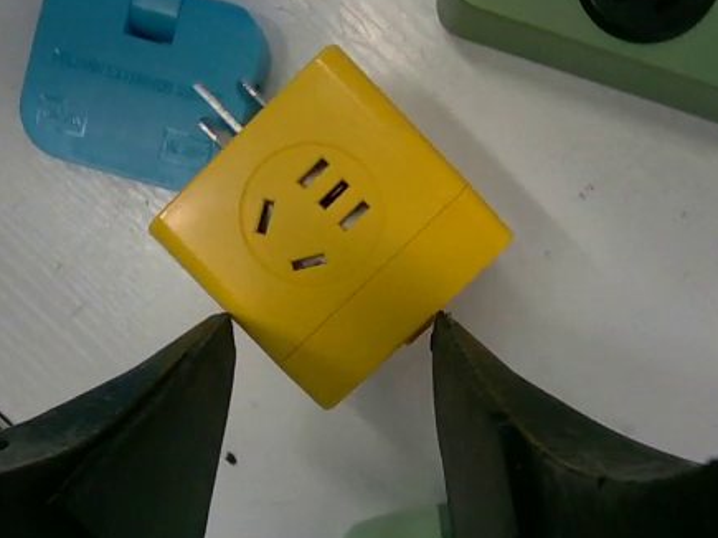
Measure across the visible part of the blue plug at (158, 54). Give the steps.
Actual size ≈ 6.6 cm
Opposite edges: (37, 24), (264, 81)
Size in the image = √((264 − 37)² + (81 − 24)²) = 234 px
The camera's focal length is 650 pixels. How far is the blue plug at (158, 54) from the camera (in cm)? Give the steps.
Distance = focal length × actual size ÷ size in the image = 650 × 6.6 ÷ 234 = 18.3 cm
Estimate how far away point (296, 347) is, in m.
0.14
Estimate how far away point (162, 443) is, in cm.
9.6
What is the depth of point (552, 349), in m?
0.20
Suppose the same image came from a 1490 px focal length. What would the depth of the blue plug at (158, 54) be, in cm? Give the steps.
Distance = focal length × actual size ÷ size in the image = 1490 × 6.6 ÷ 234 = 42.0 cm
